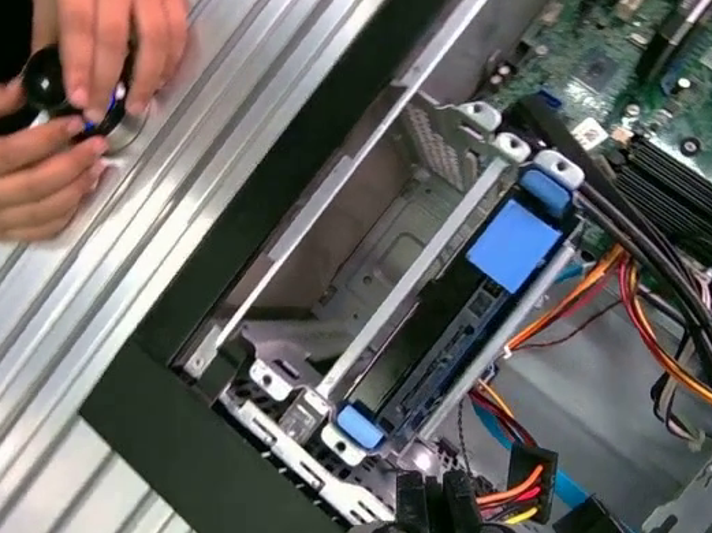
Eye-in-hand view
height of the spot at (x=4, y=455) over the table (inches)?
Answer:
0
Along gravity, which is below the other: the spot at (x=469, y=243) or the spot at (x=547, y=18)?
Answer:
spot at (x=547, y=18)
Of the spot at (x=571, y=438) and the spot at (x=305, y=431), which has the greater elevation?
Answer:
spot at (x=305, y=431)
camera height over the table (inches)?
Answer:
14
